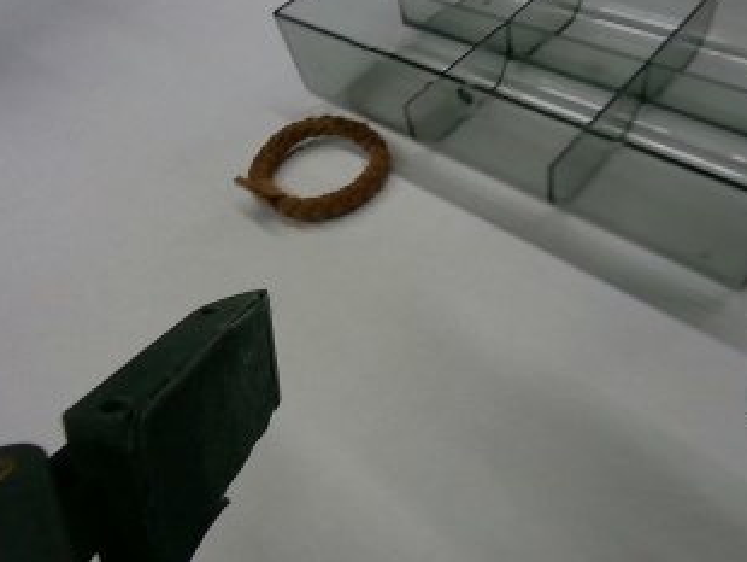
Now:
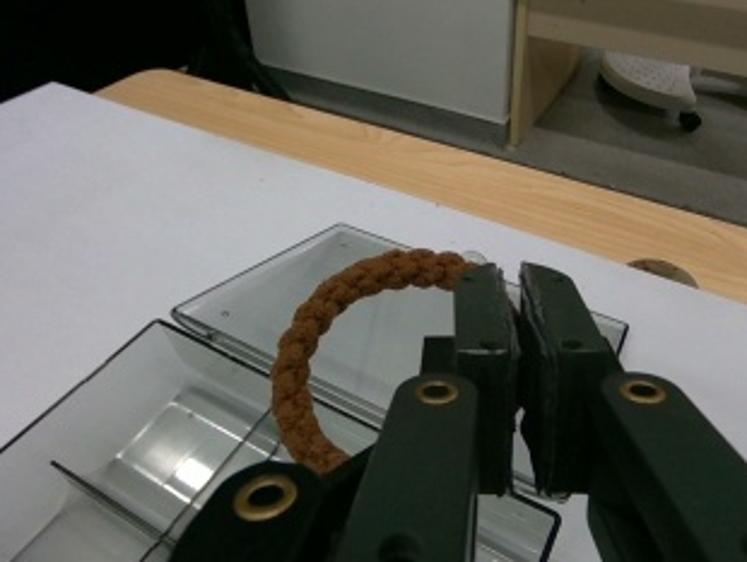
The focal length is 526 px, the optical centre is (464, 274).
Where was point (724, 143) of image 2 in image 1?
out of view
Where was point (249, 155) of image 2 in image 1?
out of view
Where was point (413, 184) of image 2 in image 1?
out of view
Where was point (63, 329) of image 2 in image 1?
out of view
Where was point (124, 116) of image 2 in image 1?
out of view
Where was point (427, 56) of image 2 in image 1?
out of view
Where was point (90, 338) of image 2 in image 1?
out of view
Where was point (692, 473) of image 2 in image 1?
on the gripper
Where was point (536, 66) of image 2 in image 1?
out of view
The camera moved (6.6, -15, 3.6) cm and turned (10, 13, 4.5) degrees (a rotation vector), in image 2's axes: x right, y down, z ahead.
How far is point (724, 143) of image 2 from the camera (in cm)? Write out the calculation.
Same point in image 1: out of view, so can't triangulate
Estimated depth ~ 166.2 cm
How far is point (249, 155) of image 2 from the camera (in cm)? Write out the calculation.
Same point in image 1: out of view, so can't triangulate
Estimated depth ~ 39.2 cm
